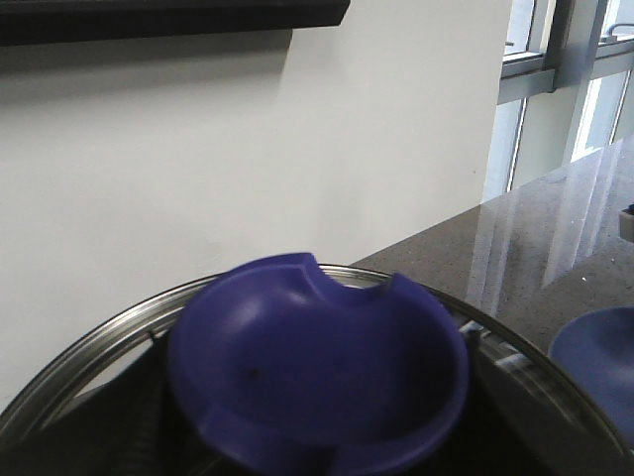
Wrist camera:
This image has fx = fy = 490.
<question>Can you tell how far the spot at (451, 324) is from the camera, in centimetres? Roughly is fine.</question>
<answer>Approximately 11cm.</answer>
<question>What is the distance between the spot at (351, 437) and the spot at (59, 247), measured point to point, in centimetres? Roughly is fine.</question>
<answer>It comes to 36cm.</answer>
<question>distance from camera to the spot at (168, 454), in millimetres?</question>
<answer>I'd say 94mm.</answer>
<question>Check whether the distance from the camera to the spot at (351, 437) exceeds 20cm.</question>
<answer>No</answer>
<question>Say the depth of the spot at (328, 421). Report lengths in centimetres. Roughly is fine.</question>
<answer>Roughly 10cm.</answer>
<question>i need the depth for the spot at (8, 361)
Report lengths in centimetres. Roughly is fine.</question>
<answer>I'd say 40cm.</answer>
